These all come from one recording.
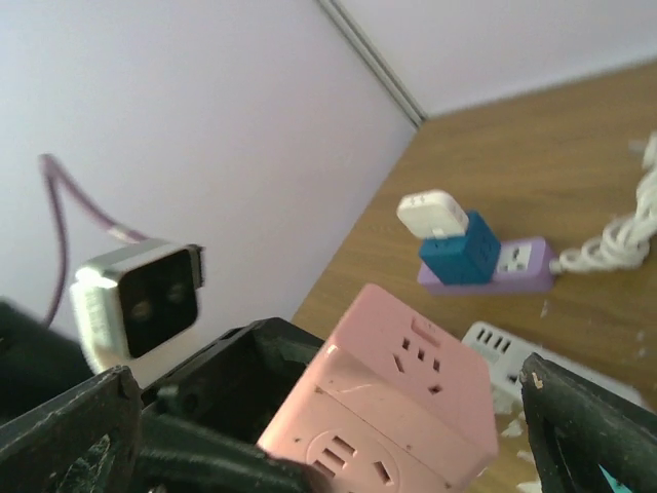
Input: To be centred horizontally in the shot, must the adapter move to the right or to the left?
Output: left
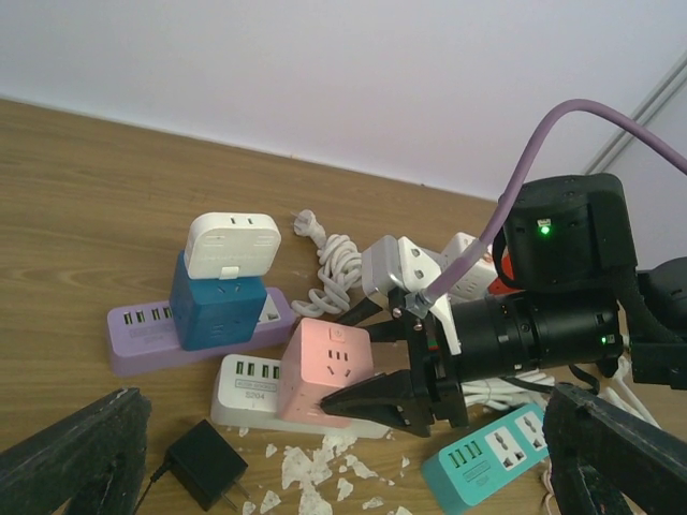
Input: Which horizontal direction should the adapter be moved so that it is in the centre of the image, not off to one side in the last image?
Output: right
